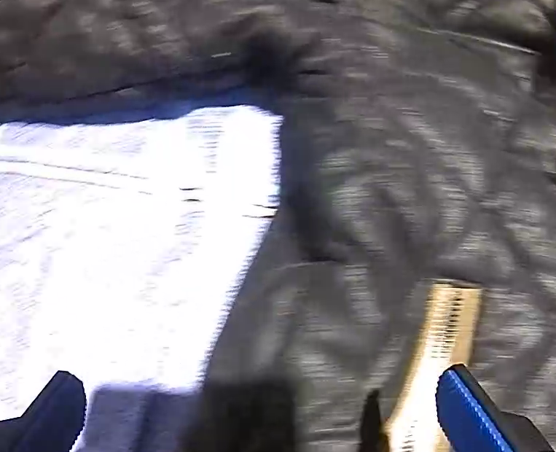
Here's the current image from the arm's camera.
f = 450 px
[request] the point at (90, 351) further from lens than the point at (243, 122)
[reply] No
[request] What is the true 3D distance from the point at (243, 122) to the point at (90, 351) (cm)? Tell me briefly.
[reply] It's about 16.6 cm.
[request] Now determine: the point at (272, 126) or the point at (158, 68), which is farther from the camera? Tell me briefly.
[reply] The point at (272, 126) lies farther out.
[request] Camera distance of the point at (224, 281) (cm)? Tell me briefly.
[reply] Its depth is about 24.5 cm.
[request] camera to the point at (87, 334) distance pls
Report lengths in cm. Tell me briefly.
[reply] About 23.2 cm.
